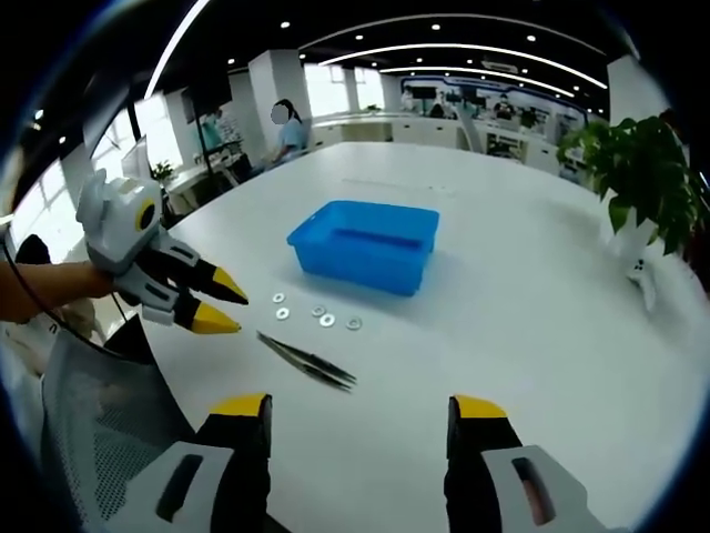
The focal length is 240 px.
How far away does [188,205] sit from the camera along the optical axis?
222.4cm

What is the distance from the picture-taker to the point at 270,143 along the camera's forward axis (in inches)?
135.75

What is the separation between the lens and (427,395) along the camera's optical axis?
17.5 centimetres

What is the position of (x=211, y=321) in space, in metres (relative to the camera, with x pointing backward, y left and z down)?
(-0.173, 0.127, 0.033)

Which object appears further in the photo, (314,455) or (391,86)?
(391,86)

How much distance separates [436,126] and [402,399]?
2709mm

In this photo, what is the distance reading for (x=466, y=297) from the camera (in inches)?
9.77

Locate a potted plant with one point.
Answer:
(638, 167)

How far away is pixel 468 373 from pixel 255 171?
2.507 m

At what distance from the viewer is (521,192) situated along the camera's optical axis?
467 mm

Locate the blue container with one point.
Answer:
(365, 245)

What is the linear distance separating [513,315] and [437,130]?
8.515ft

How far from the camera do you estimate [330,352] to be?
21.8cm

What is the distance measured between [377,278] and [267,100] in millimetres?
4224

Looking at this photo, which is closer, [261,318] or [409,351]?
[409,351]

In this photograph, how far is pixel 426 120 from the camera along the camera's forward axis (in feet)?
6.721

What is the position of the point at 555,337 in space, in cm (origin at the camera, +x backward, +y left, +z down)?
(-18.7, -21.9, 6.0)

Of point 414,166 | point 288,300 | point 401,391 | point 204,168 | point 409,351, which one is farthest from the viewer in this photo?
point 204,168

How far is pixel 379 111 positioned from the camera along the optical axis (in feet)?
14.387
